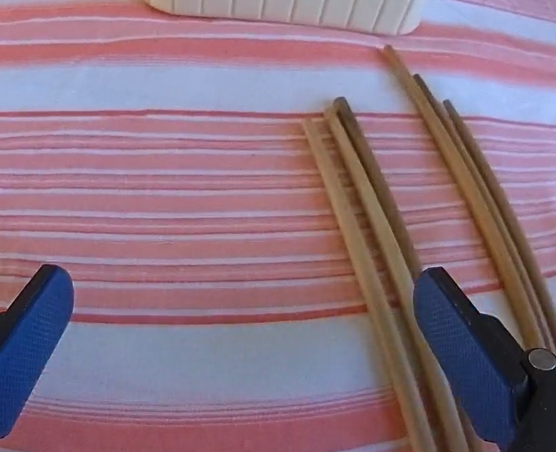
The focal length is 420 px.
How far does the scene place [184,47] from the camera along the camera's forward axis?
0.169 meters

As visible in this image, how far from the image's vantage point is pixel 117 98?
0.151 meters

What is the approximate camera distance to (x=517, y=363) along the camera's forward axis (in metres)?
0.073

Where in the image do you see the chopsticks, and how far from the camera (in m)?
(386, 245), 0.140 m

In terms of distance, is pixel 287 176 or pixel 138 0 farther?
pixel 138 0

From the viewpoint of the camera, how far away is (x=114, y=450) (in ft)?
0.329

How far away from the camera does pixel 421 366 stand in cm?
12.4

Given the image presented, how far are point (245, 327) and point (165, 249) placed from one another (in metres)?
0.035

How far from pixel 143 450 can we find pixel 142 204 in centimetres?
8.0

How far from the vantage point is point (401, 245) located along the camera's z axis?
0.143 m

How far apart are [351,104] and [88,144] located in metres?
0.108

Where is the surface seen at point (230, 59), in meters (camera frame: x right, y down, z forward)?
(-0.020, -0.072, 0.170)

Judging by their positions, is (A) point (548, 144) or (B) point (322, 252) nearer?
(B) point (322, 252)

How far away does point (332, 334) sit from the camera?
0.128m

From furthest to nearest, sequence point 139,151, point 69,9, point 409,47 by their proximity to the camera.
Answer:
point 409,47 > point 69,9 > point 139,151

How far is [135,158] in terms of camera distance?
0.142 m

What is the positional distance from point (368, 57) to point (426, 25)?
60 mm

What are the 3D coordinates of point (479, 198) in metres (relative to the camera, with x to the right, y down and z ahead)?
(0.083, -0.009, 0.157)
